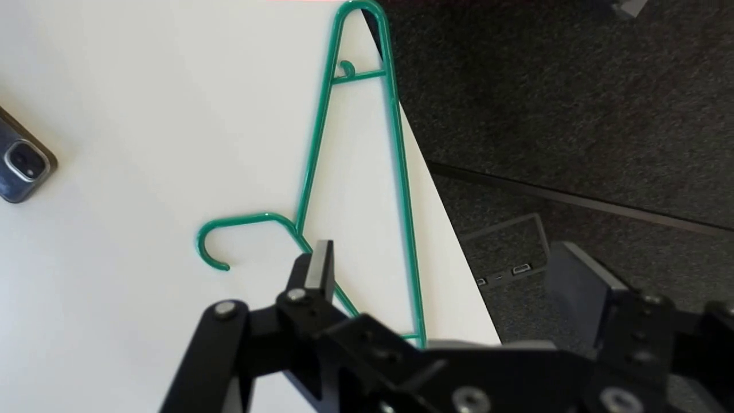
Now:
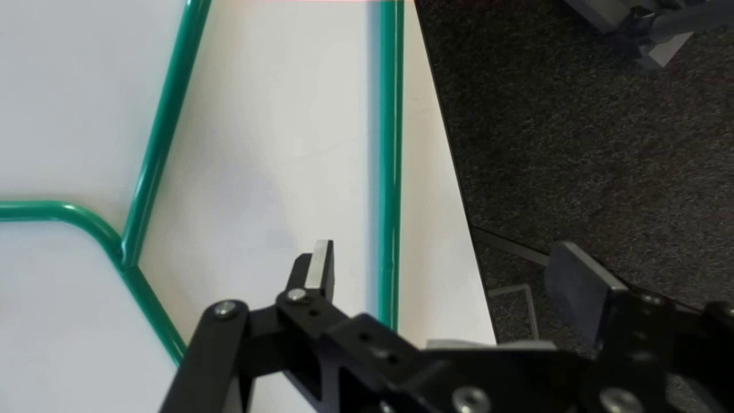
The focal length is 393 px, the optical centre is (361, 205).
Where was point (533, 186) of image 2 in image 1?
[534, 131]
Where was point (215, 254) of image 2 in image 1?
[333, 226]
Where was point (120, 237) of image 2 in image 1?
[292, 224]
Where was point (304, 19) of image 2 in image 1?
[360, 127]
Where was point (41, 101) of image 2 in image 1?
[256, 173]
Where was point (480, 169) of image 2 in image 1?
[487, 123]
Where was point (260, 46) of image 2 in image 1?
[343, 140]
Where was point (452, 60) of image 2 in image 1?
[453, 35]
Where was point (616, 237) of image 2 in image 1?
[610, 165]
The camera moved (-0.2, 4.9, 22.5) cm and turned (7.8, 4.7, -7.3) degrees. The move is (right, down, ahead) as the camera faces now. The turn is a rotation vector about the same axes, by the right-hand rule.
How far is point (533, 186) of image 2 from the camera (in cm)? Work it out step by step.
Same point in image 1: (534, 131)
Lens distortion: small
Without the rotation = (534, 131) rotated by (-7.8, -4.7, 7.3) degrees = (499, 206)
Parallax in x = 499 - 533 = -34 px
Pixels from centre = 499 - 361 = 138 px
Depth = (focal length * move right - pixels from centre * move ahead) / parallax = (393 * (-0.2) - 138 * 22.5) / (-34) = (-78.6 - 3105) / (-34) = -3183.6 / (-34) = 93.6 cm
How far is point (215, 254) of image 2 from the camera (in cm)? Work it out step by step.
Same point in image 1: (333, 226)
Lens distortion: small
Without the rotation = (333, 226) rotated by (-7.8, -4.7, 7.3) degrees = (294, 275)
Parallax in x = 294 - 215 = 79 px
Pixels from centre = 294 - 361 = -67 px
Depth = (focal length * move right - pixels from centre * move ahead) / parallax = (393 * (-0.2) - (-67) * 22.5) / 79 = (-78.6 - (-1507.5)) / 79 = 1428.9 / 79 = 18.1 cm
